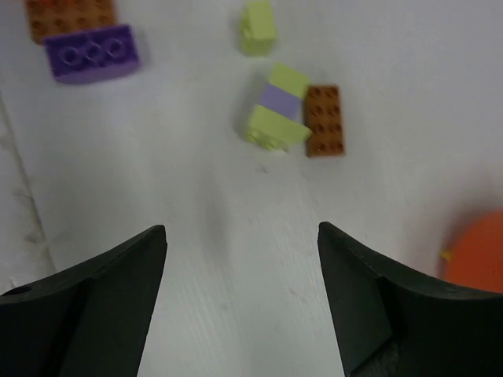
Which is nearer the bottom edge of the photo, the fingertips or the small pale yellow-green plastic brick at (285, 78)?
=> The fingertips.
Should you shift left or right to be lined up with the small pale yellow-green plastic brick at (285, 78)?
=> Right.
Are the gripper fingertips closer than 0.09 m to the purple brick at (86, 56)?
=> No.
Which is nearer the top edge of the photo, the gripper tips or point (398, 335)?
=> The gripper tips.
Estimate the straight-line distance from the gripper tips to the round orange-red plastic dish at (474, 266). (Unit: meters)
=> 0.211 m.
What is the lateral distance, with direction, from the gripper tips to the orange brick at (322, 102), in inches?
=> 2.6 in right.
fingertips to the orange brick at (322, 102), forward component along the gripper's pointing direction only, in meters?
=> 0.152 m.
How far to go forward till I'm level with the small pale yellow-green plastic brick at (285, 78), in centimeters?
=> 14.3 cm.
